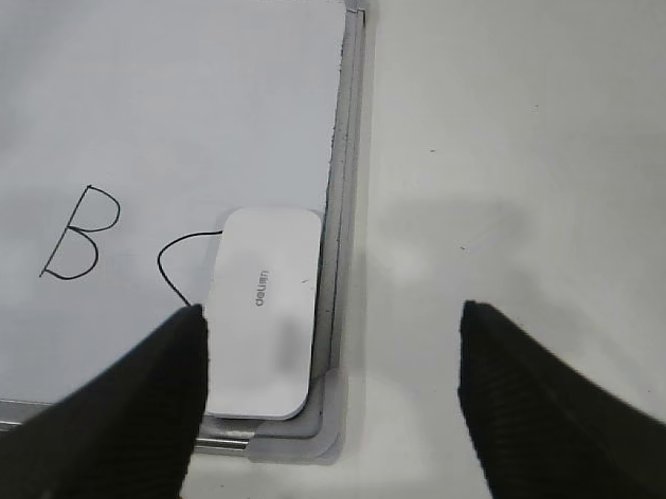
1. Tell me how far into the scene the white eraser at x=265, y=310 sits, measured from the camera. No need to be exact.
Depth: 29cm.
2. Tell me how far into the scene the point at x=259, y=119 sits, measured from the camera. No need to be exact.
Depth: 42cm.
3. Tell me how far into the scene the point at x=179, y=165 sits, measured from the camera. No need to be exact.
Depth: 39cm.
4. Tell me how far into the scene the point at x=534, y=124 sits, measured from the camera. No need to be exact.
Depth: 43cm.
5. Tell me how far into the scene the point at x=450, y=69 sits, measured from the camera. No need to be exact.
Depth: 47cm.
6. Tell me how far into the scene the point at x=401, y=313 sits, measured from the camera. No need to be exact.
Depth: 34cm.
